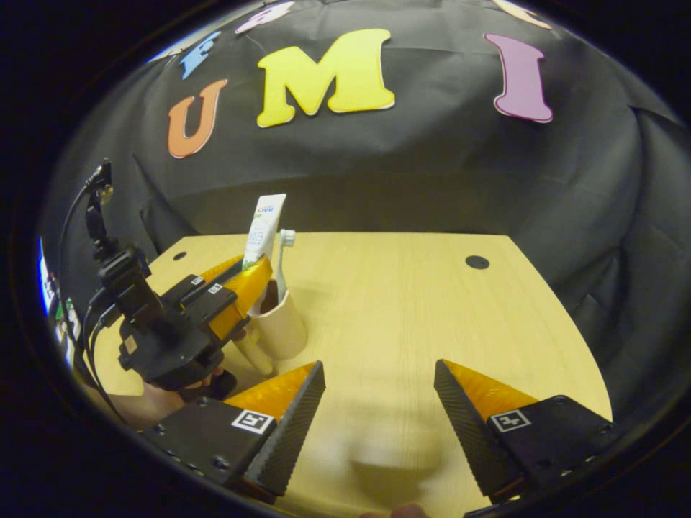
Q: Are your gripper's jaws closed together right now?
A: No, they're wide open.
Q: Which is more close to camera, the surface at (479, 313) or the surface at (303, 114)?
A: the surface at (479, 313)
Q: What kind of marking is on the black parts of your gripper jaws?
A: Each one has a square black-and-white marker on it.
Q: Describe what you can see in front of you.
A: A second gripper with orange fingers is by a cup holding a white tube and a toothbrush on a light wooden table, with colorful letters on a black cloth behind and your own open jaws in the foreground.
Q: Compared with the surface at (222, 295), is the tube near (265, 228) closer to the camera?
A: no
